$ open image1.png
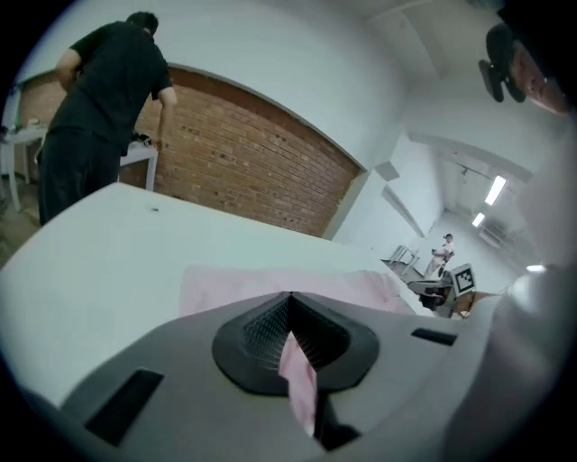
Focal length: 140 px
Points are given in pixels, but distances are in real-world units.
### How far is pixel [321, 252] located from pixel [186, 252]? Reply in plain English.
I'd say 38.5 cm.

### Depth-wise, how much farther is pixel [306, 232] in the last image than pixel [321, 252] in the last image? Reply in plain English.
138.7 cm more distance.

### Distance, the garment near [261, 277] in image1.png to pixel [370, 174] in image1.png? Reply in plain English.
177.4 cm

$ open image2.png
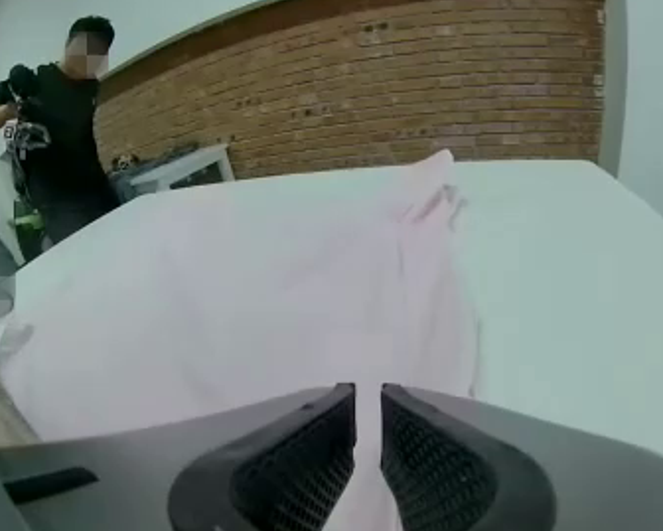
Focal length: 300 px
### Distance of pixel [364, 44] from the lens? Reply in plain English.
118.9 cm or so.

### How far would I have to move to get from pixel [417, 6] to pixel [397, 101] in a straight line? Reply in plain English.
That's roughly 45.8 cm.

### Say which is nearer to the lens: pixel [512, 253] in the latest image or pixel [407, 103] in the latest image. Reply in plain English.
That's pixel [512, 253] in the latest image.

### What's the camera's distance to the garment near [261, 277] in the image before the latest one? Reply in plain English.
Estimated at 24.0 cm.

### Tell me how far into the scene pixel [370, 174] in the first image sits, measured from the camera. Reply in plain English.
Around 145.9 cm.

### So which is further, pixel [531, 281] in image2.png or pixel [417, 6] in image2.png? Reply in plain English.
Pixel [417, 6] in image2.png is deeper.

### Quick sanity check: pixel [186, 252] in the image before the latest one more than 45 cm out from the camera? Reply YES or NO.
NO

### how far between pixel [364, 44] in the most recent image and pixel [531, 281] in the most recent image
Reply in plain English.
Straight line: 144.1 cm.

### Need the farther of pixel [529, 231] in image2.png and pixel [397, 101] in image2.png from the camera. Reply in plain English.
Farther: pixel [397, 101] in image2.png

